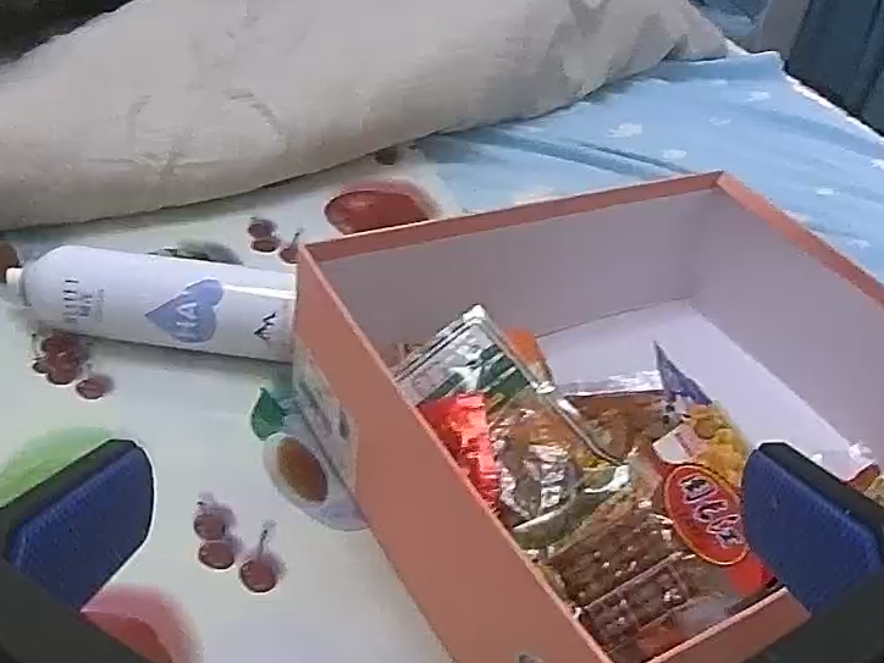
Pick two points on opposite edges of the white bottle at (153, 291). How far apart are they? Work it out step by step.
Physical span ≈ 6.0 cm
Edges: (146, 345), (159, 252)
Span in the image = √((159 - 146)² + (345 - 252)²) = 94 px
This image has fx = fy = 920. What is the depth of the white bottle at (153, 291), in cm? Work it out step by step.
Distance = focal length · physical span / span in the image = 920 · 6.0 / 94 = 58.7 cm
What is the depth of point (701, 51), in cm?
112.8
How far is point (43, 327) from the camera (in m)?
0.580
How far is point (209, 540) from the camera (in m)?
0.464
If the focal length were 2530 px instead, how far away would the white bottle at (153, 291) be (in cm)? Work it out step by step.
Distance = focal length · physical span / span in the image = 2530 · 6.0 / 94 = 161.5 cm
